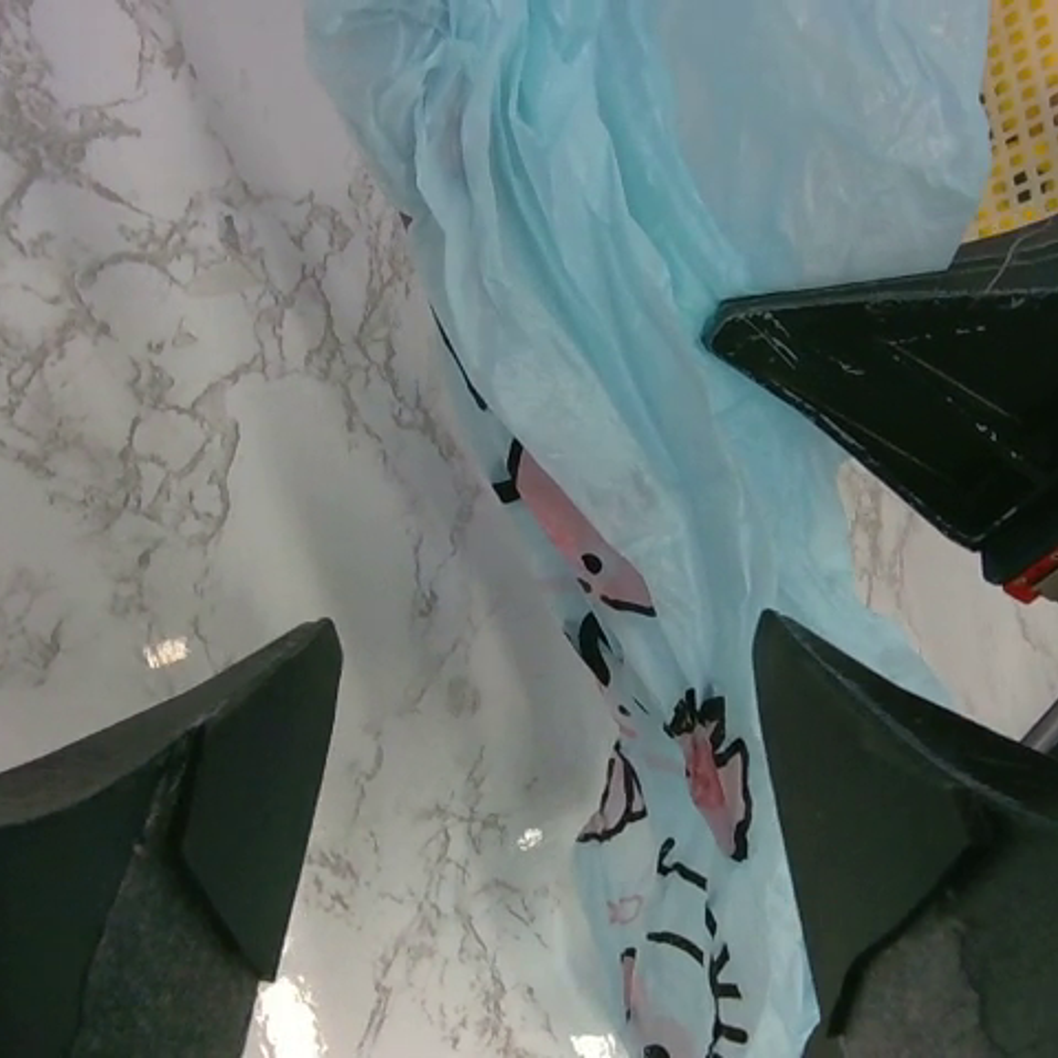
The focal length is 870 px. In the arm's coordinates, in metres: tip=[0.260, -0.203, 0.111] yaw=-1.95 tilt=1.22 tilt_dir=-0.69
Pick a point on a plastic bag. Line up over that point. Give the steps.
Plastic bag: at (613, 166)
Going straight down, the gripper lands at: (294, 672)
Gap right in the picture ~ 0.013 m
Gap up in the picture ~ 0.095 m
Picture right, in the arm's axes = (cos(yaw), sin(yaw)) = (cos(-1.95), sin(-1.95)) = (-0.370, -0.929)
Picture up, in the arm's axes = (-sin(yaw), cos(yaw)) = (0.929, -0.370)
Move = gap right * picture right + gap up * picture up = 0.013 * (-0.370, -0.929) + 0.095 * (0.929, -0.370) = (0.083, -0.047) m
Goal = tip + move = (0.260, -0.203) + (0.083, -0.047) = (0.343, -0.250) m
Distance to move = sqrt(0.083**2 + (-0.047)**2) = 0.095 m
Lined up to begin with (within 0.02 m)? 0.095 >= 0.02, so no
